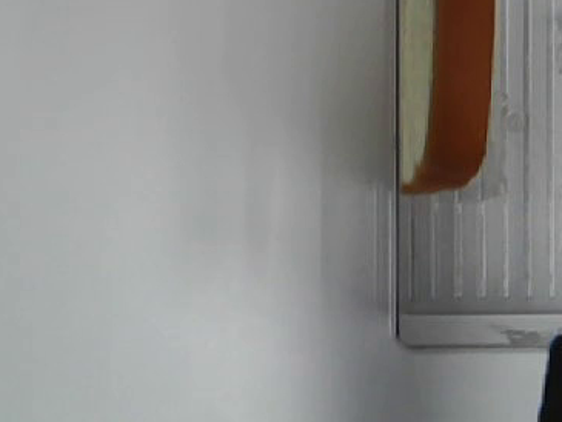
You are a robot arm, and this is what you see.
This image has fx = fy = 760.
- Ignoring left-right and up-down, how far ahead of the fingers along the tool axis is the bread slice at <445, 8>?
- I'd say 149 millimeters.
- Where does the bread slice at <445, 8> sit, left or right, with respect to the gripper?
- Going by the photo, right.
